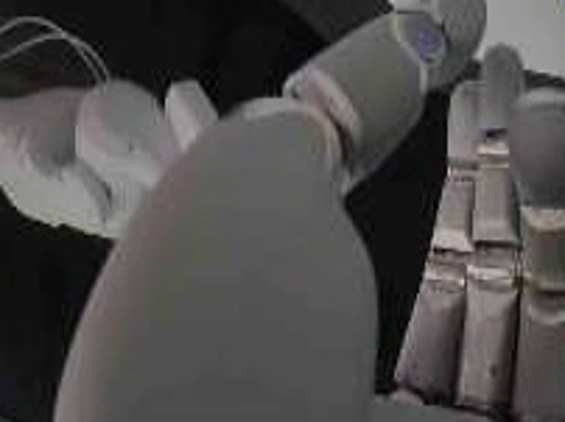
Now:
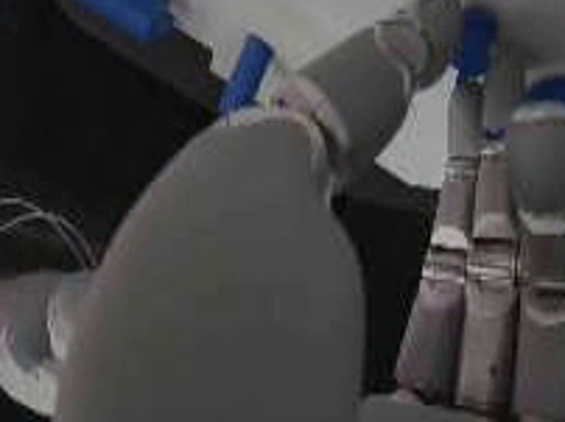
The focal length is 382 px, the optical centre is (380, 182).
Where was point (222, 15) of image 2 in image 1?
out of view
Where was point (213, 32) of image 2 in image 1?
out of view
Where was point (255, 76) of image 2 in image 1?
out of view
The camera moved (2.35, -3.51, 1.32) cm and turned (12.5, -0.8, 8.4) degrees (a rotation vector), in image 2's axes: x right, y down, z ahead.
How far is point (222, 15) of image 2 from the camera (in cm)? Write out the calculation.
Match in image 1: out of view, so can't triangulate
Depth by eye ≈ 20.7 cm
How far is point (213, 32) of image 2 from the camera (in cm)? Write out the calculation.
Match in image 1: out of view, so can't triangulate
Depth by eye ≈ 23.9 cm
